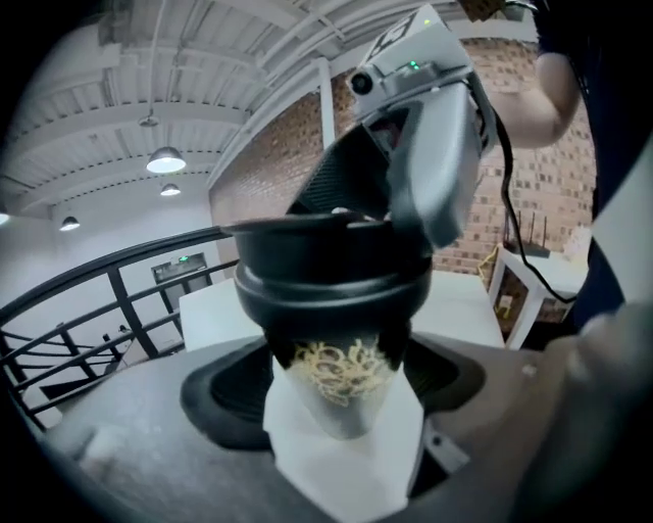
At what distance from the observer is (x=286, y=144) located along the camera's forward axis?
1.471 meters

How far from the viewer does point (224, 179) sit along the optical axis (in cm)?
280.1

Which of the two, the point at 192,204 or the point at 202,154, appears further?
the point at 192,204

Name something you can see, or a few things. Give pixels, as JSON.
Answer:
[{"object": "steel travel cup", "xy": [341, 383]}]

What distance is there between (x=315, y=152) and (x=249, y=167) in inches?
57.15

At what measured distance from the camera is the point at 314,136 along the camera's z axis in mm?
1223

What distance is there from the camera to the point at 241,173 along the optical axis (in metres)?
2.260

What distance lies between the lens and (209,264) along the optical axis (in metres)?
4.275

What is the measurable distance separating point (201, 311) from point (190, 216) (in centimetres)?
519.4

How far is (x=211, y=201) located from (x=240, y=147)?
2.768 meters

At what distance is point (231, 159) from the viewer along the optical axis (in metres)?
2.397

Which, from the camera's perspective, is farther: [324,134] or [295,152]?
[295,152]

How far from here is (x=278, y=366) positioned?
0.652 feet

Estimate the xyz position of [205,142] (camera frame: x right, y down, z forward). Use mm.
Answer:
(-2577, -2426, 2188)

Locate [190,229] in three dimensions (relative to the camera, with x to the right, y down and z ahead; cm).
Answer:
(-417.4, -89.6, 361.4)

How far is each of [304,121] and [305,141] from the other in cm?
23.3

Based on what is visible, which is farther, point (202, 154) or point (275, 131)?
point (202, 154)

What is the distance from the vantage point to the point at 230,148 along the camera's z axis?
6.869 feet
